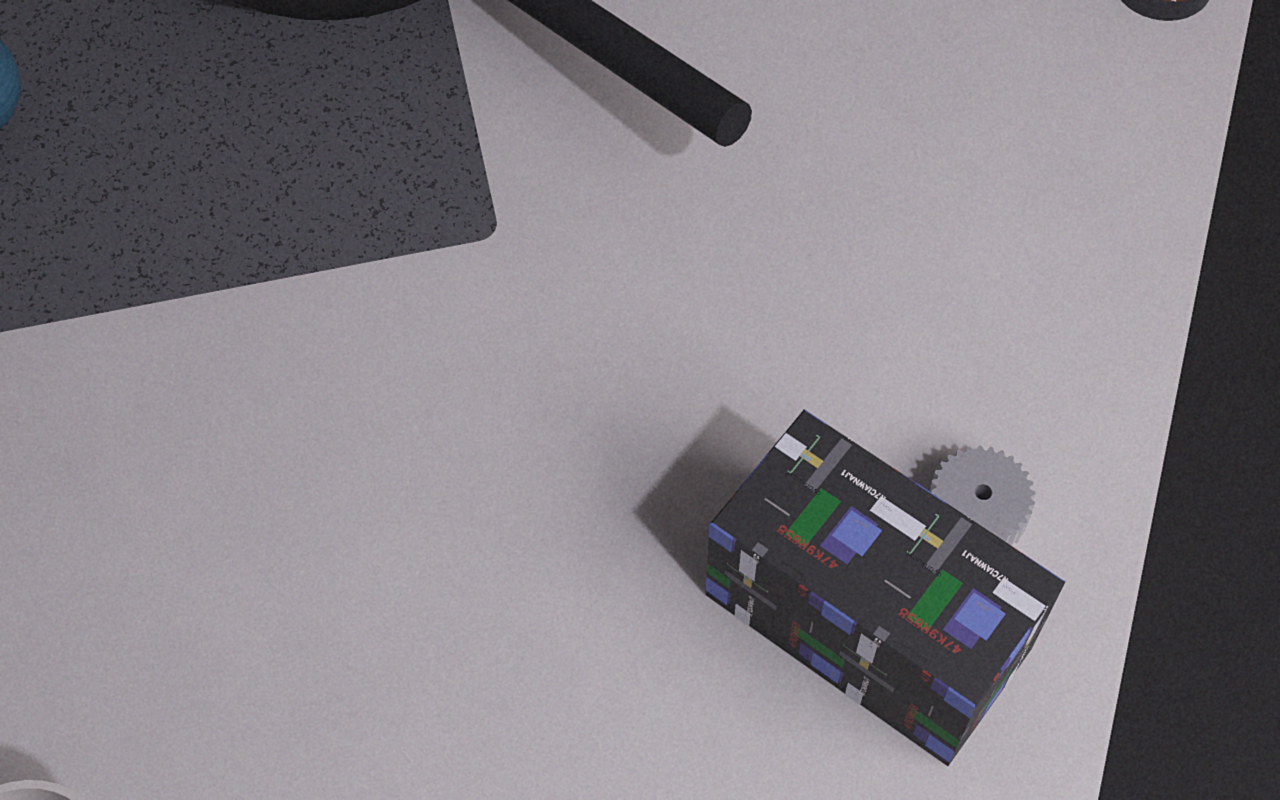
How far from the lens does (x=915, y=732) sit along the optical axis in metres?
0.752

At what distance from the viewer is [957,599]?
0.712m

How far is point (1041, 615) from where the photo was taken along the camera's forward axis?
70.9 cm

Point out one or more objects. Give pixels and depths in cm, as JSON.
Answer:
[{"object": "box", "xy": [877, 585], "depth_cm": 71.4}]

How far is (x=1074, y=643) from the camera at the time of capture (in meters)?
0.782

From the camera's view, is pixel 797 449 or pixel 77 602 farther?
pixel 77 602

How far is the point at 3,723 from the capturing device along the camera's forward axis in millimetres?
770

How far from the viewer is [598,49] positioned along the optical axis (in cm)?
85.6

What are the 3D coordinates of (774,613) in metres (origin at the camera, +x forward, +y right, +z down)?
(0.755, 0.054, 0.085)

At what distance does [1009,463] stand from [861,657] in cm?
12.2

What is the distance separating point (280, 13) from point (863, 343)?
330 millimetres

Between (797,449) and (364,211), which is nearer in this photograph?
(797,449)

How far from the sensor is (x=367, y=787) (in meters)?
0.757

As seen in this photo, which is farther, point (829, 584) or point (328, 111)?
point (328, 111)

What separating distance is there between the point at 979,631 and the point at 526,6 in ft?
1.211

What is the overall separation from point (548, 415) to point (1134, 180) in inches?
11.72

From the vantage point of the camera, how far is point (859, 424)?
0.830 m

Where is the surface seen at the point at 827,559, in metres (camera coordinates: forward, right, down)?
(0.720, 0.071, 0.060)
